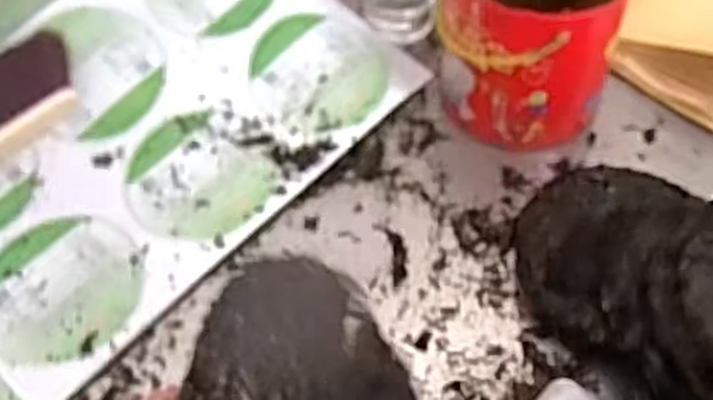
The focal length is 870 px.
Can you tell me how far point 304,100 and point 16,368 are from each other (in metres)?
0.345

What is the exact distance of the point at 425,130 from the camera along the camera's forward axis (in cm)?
85.5

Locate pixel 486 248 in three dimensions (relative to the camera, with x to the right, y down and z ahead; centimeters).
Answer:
(11.8, 4.3, 78.7)

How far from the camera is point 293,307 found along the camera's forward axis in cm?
64.2

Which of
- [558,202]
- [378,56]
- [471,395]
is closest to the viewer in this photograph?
[471,395]

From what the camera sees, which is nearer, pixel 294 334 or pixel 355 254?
pixel 294 334

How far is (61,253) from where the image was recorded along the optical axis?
0.783 meters

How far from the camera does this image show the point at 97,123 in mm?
848

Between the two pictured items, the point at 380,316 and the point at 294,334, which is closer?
the point at 294,334

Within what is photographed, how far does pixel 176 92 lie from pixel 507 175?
0.333 meters

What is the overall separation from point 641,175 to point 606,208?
61mm

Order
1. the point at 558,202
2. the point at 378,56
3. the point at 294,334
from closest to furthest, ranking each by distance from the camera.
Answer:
the point at 294,334 < the point at 558,202 < the point at 378,56

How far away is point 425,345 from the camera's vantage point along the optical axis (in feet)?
2.431

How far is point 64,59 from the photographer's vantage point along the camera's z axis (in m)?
0.837

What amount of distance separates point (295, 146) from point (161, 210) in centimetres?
13.6

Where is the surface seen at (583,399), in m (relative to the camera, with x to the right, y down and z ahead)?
(0.141, 0.123, 0.539)

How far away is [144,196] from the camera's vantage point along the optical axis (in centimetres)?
81.2

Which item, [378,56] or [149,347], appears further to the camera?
[378,56]

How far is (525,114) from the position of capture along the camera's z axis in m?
0.794

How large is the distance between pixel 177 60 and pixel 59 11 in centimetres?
12.1

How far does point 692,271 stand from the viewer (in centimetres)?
65.8

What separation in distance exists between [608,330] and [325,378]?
0.746 ft

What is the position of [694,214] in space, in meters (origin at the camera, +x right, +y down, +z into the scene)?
(0.278, 0.012, 0.703)
